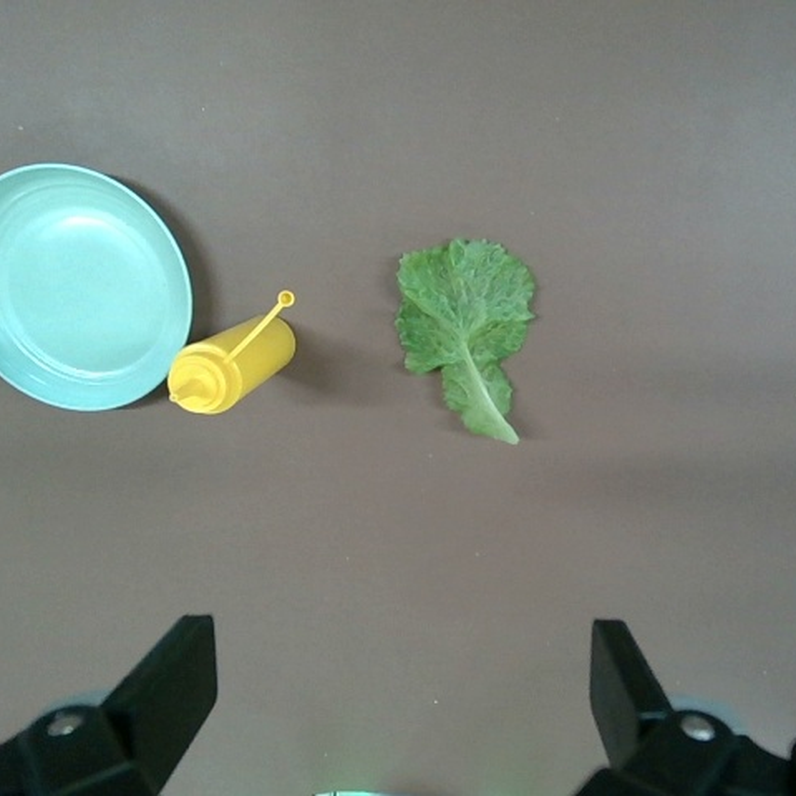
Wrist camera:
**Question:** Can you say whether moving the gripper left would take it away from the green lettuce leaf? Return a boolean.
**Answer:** true

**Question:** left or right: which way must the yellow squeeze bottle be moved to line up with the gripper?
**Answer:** right

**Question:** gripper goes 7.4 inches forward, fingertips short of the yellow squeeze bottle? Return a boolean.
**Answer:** true

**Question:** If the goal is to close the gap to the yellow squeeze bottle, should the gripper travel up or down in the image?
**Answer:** up

